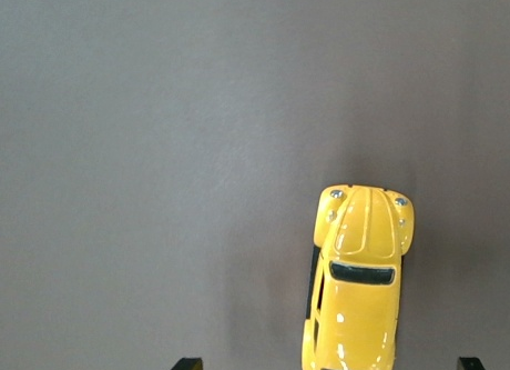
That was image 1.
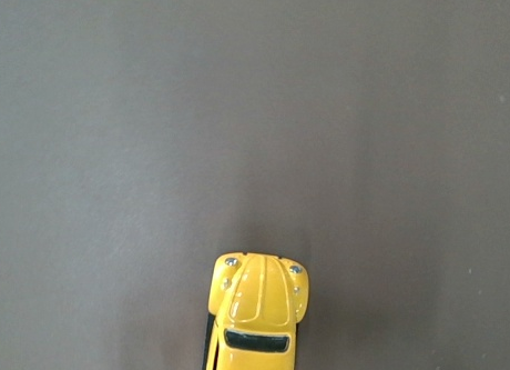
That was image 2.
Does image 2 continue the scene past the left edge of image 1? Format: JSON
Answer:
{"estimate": "no"}
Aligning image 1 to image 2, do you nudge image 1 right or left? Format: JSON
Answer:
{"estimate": "left"}
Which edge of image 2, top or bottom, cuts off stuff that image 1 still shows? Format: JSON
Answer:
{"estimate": "bottom"}
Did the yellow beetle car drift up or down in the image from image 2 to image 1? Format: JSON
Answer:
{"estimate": "up"}
